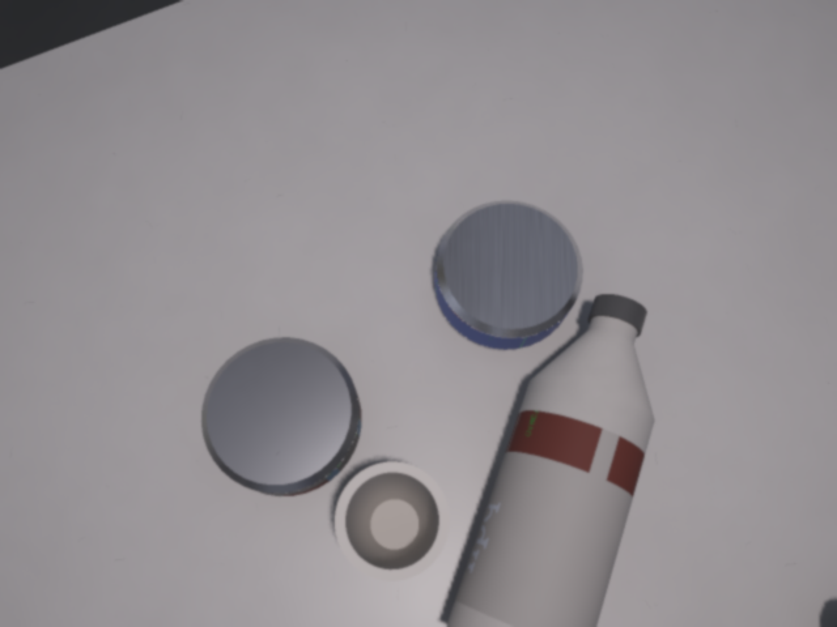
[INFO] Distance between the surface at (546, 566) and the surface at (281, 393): 16 centimeters
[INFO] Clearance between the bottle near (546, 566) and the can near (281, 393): 8 centimeters
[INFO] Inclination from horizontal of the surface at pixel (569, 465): 10 deg
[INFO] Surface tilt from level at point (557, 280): 0 deg
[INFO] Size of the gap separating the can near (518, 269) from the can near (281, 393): 7 centimeters
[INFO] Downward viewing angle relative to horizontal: 72 deg
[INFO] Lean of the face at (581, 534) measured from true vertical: 75 deg
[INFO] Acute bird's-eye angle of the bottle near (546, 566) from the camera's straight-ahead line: 18 deg
